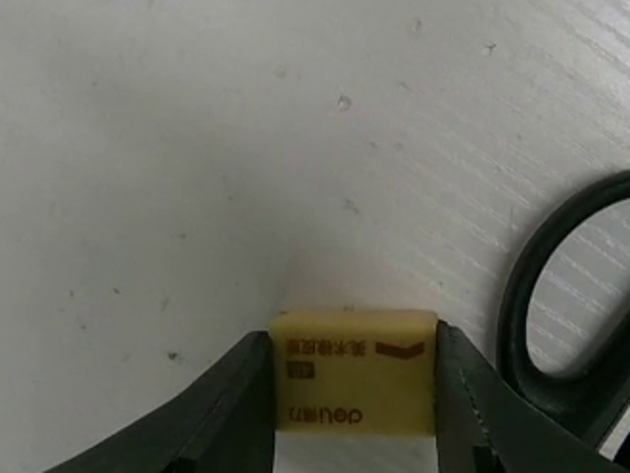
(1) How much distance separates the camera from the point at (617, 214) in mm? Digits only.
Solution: 139
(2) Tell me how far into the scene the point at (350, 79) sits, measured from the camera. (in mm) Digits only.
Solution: 145
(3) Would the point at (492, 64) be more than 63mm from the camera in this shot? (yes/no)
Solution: Yes.
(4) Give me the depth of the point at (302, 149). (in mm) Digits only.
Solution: 149
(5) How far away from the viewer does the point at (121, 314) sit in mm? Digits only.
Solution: 161
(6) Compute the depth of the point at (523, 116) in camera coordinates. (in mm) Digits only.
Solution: 140
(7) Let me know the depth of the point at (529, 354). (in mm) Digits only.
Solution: 143
